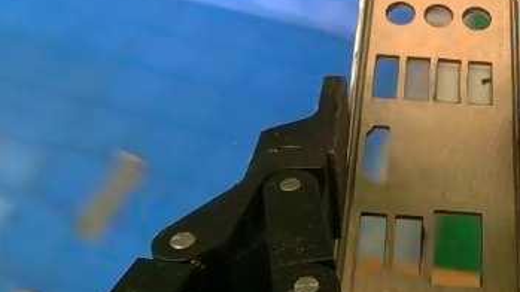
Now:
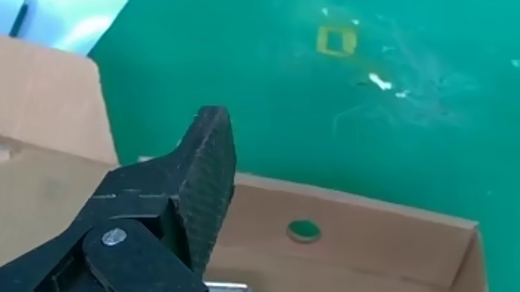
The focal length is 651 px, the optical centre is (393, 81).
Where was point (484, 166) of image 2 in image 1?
out of view
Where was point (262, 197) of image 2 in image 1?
out of view
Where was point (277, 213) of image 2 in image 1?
out of view
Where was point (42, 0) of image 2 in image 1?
hidden
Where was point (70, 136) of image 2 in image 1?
out of view
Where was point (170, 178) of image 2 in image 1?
on the gripper
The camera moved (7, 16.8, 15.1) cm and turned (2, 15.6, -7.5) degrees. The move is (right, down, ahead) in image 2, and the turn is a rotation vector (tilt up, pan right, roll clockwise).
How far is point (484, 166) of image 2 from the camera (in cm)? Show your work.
Same point in image 1: out of view, so can't triangulate
Depth by eye ≈ 43.4 cm
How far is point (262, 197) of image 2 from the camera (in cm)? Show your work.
Same point in image 1: out of view, so can't triangulate
Depth by eye ≈ 31.7 cm
